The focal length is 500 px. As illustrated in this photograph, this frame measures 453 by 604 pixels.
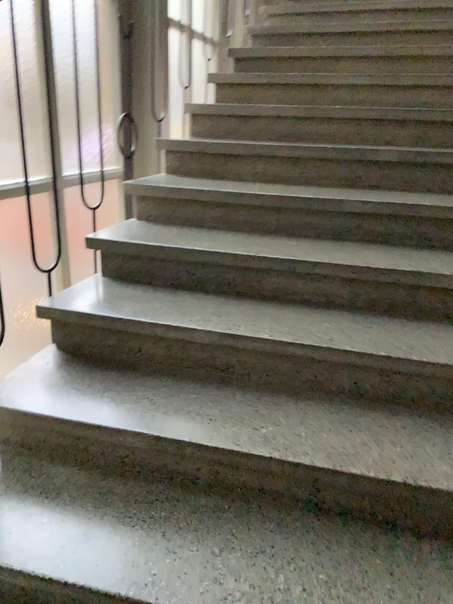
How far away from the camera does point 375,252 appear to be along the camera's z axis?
1.71 metres

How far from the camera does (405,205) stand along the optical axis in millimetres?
1788

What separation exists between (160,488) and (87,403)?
0.30 metres

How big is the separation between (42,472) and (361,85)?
229cm

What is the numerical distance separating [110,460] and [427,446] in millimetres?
803

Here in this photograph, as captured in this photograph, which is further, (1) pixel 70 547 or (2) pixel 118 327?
(2) pixel 118 327

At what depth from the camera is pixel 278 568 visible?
1.04 metres

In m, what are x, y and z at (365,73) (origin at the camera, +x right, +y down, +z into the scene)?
(0.73, -1.16, 2.60)

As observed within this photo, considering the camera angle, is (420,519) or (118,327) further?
(118,327)

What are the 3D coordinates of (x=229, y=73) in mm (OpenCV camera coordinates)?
(19, -1291, 2906)

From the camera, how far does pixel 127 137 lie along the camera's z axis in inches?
83.1

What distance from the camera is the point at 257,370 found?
1470 millimetres

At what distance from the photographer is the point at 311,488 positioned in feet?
3.97

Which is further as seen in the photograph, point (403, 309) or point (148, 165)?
point (148, 165)

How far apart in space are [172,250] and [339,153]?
939 mm

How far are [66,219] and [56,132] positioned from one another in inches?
23.1

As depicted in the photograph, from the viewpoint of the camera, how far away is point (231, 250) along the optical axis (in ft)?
5.60

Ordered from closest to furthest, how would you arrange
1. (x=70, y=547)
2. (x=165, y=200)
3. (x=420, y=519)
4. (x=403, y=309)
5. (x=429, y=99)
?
(x=70, y=547) < (x=420, y=519) < (x=403, y=309) < (x=165, y=200) < (x=429, y=99)

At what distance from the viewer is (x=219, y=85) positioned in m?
2.83

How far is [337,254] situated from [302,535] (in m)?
0.90

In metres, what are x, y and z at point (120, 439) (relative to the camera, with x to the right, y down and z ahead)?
(-0.27, 0.37, 1.28)

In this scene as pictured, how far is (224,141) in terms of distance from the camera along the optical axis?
2.30 meters

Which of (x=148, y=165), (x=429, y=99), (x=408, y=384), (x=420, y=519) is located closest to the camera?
(x=420, y=519)
